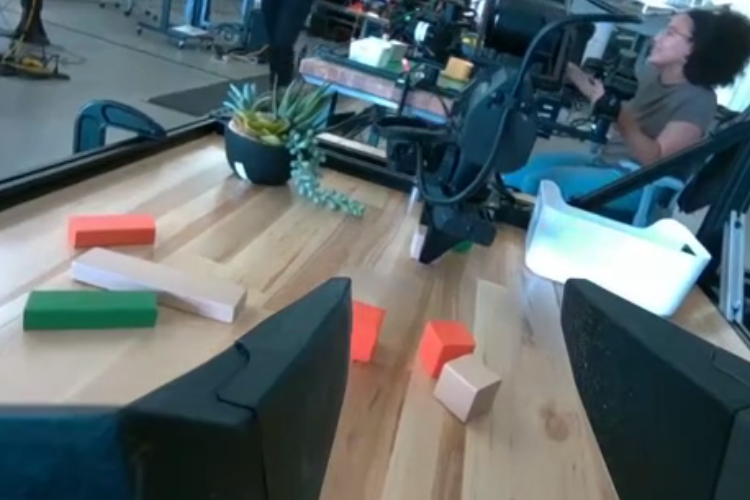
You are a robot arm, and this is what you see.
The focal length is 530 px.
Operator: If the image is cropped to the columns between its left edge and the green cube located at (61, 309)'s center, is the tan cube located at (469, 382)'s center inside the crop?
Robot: no
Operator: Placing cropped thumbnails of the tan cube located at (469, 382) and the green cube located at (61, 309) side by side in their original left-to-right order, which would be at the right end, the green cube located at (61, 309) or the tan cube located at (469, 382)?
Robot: the tan cube
